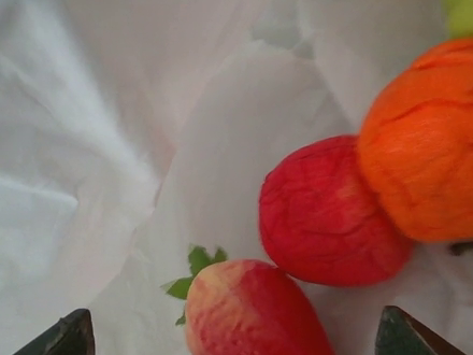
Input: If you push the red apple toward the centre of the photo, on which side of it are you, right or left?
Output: Right.
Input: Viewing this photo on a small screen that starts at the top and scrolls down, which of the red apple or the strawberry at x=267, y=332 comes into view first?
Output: The red apple.
